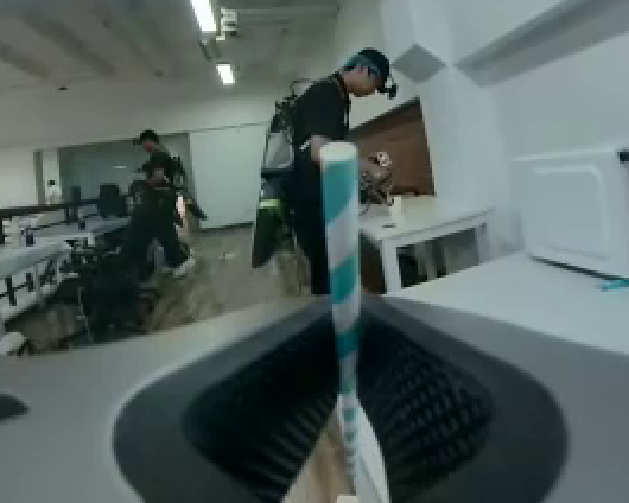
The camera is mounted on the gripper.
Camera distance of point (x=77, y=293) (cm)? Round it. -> 221
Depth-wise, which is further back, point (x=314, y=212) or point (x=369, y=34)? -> point (x=369, y=34)
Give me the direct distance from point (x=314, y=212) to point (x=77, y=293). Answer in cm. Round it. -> 171
